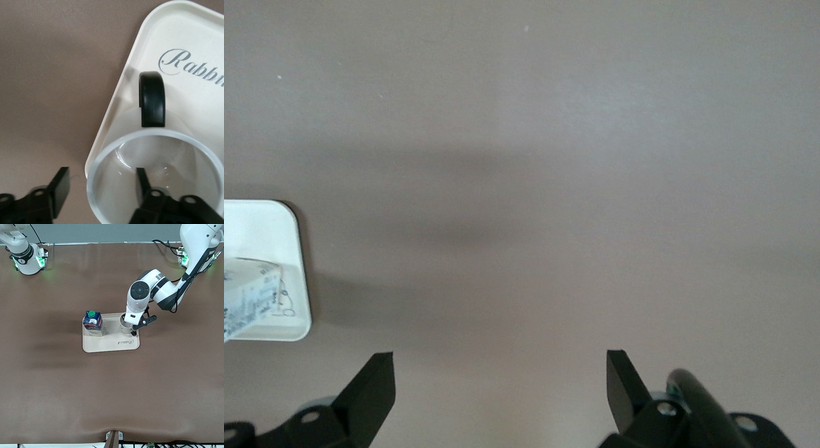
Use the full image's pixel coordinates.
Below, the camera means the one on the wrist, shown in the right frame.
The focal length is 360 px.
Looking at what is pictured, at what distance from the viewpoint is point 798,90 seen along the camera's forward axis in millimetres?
437

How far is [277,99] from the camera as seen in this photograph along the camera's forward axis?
47.5 cm

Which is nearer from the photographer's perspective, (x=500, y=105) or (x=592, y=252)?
(x=500, y=105)

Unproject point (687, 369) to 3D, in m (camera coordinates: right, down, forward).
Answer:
(0.247, 0.217, 0.542)

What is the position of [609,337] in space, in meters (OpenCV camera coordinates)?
(0.126, 0.167, 0.536)

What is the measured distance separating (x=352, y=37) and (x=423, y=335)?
424mm

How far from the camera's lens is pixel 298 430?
0.097m

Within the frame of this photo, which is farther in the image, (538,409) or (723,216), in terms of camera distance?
(538,409)

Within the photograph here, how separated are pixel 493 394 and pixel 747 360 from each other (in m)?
0.391

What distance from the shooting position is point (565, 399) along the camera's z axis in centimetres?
56.8

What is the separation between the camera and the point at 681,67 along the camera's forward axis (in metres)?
0.438

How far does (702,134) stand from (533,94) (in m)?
0.221

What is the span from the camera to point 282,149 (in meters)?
0.491

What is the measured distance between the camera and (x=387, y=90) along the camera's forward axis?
464mm

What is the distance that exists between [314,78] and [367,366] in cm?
46.3

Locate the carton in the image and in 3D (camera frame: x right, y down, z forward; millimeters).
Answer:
[247, 294], at (-365, 91, 471)

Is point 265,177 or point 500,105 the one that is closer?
point 500,105

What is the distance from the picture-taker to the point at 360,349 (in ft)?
1.858
